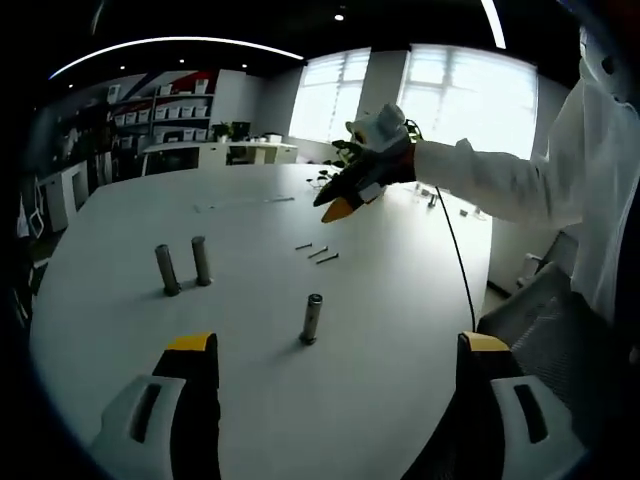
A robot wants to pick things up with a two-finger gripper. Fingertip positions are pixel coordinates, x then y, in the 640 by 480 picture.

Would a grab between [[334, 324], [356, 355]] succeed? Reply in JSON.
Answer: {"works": false, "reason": "misses"}

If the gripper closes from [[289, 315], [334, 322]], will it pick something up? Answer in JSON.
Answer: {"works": true}

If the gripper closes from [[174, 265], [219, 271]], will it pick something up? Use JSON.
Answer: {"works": false, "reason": "slips"}

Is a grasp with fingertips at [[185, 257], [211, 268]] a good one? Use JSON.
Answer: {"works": true}

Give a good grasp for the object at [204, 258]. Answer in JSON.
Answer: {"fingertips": [[186, 262], [216, 257]]}

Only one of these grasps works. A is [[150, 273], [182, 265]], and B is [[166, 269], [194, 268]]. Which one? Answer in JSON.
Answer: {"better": "A", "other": "finger_hits_object"}

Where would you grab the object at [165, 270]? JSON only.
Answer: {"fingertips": [[152, 274], [180, 265]]}

